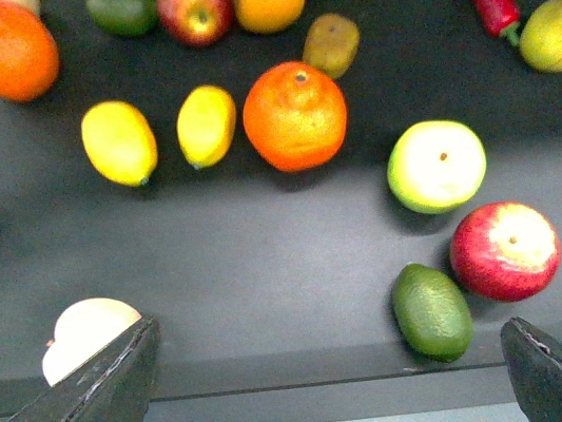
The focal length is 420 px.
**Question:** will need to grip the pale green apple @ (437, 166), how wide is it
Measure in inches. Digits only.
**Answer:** 3.4

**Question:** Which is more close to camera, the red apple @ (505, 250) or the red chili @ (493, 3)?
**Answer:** red apple

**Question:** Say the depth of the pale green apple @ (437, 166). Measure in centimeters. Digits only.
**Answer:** 36.2

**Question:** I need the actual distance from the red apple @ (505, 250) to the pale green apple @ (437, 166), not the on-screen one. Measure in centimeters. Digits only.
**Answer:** 9.0

